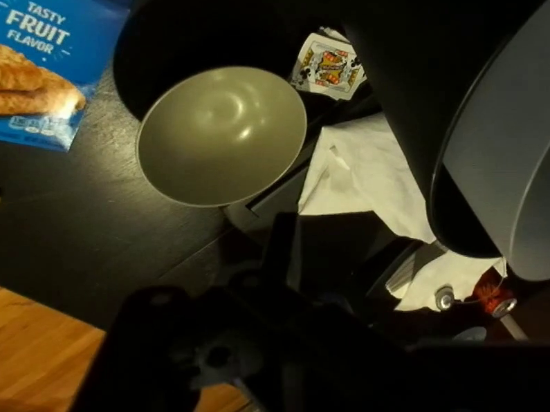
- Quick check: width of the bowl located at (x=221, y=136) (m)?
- roughly 0.166m
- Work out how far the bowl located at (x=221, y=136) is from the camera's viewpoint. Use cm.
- roughly 54.0cm
